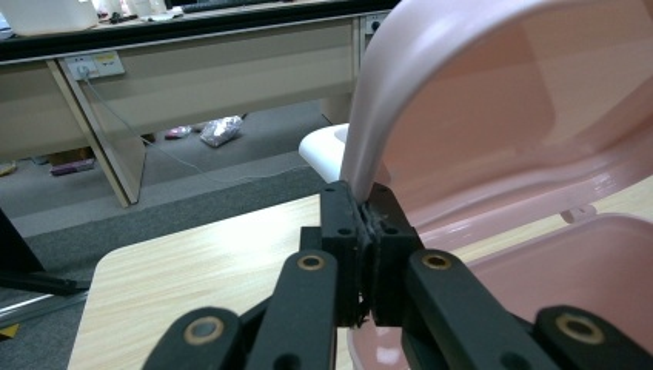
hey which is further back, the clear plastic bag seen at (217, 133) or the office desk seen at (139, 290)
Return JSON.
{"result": "clear plastic bag"}
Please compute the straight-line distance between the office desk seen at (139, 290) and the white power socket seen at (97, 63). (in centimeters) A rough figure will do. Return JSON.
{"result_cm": 121}
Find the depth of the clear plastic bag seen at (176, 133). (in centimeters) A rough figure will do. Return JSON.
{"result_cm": 211}
